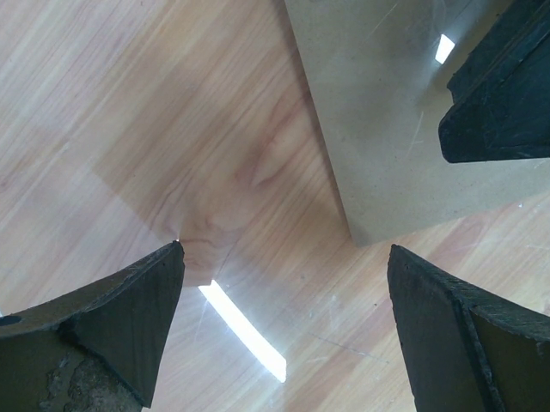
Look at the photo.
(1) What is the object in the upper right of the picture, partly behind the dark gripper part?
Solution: It is a flat, smooth, greyish-beige panel with a straight edge and a corner.
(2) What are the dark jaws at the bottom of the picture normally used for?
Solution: They are normally used for gripping and holding objects.
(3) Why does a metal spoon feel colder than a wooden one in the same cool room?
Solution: Metal conducts heat away from your hand faster than wood does.
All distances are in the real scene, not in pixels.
(4) How distant is the spot at pixel (x=414, y=150) from the spot at pixel (x=221, y=294)? Round it.
Solution: It comes to 11 centimeters.
(5) I'd like the distance from the camera to the spot at pixel (x=221, y=294). Round it.
Solution: The camera is 18 centimeters from the spot at pixel (x=221, y=294).
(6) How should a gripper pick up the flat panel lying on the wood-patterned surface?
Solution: Grip it gently by an edge.
(7) Depth to the point located at (x=381, y=163), please. Round it.
Solution: Approximately 16 centimeters.
